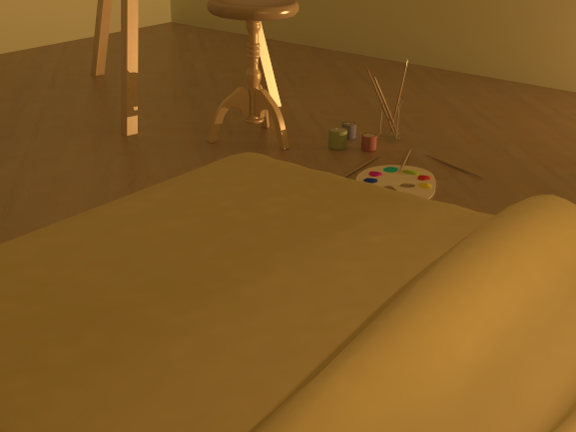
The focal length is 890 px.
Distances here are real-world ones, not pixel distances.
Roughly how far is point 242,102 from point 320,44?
6.21ft

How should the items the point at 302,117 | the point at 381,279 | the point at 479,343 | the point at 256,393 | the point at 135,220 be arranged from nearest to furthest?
the point at 256,393 < the point at 479,343 < the point at 381,279 < the point at 135,220 < the point at 302,117

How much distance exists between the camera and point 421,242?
5.42ft

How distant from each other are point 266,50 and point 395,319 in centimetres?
293

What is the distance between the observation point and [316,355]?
4.17ft

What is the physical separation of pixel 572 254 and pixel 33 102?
3.06m

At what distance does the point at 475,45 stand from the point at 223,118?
180 cm

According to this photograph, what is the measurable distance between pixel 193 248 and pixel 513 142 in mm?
2365

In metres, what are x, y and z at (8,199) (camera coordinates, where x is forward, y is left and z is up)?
(2.98, 0.92, 0.05)

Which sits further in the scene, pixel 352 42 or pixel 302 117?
pixel 352 42

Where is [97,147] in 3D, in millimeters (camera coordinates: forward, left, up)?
(3507, 739, 266)

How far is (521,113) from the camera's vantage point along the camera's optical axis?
408cm

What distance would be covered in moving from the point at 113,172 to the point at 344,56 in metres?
2.25

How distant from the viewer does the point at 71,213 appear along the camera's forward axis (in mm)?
2879

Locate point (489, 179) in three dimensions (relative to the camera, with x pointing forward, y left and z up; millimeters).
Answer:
(3241, -744, 136)

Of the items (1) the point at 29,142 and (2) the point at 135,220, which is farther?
(1) the point at 29,142

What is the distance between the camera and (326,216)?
5.80 feet

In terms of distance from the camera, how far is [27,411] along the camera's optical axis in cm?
114

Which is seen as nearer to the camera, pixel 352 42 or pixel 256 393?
pixel 256 393

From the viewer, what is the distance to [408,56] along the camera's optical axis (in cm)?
499

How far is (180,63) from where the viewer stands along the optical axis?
487 centimetres

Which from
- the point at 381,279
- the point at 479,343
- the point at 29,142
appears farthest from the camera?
the point at 29,142

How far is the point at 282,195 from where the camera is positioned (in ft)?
6.12
